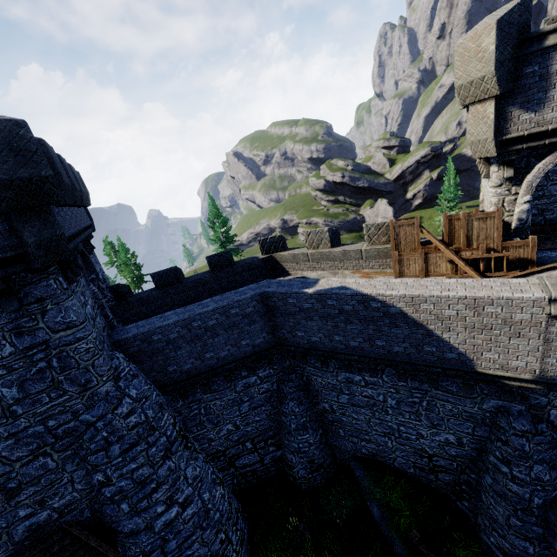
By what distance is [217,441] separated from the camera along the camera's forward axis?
1334cm

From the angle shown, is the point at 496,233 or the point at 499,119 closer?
the point at 499,119

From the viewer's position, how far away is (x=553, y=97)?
796 centimetres

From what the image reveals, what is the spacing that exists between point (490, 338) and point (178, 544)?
12.1 meters

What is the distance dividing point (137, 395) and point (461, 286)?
10291 millimetres

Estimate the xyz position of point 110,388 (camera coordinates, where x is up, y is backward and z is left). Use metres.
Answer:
(-3.36, -8.49, 5.11)

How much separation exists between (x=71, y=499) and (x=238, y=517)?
6.93m

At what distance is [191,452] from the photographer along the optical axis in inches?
411

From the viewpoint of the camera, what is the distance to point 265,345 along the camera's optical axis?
1178 cm

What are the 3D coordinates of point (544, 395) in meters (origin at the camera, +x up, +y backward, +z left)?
(-3.40, -8.09, -7.72)

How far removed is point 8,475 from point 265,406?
8949 millimetres

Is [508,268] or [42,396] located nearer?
[42,396]

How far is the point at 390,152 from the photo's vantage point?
2657 inches

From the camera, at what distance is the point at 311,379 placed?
12719 mm

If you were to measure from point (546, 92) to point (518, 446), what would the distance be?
416 inches

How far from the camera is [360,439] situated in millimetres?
12875

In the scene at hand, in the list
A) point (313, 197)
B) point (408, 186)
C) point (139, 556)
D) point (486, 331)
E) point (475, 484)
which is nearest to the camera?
point (486, 331)

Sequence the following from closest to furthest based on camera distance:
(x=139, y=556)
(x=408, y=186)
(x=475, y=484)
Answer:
(x=139, y=556), (x=475, y=484), (x=408, y=186)

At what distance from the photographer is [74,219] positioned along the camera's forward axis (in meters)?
10.4

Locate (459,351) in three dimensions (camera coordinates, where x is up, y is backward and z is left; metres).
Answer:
(-2.14, -8.21, -5.32)

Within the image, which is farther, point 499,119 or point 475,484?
point 475,484

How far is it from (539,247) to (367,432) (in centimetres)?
1023

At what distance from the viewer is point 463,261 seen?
9922 mm
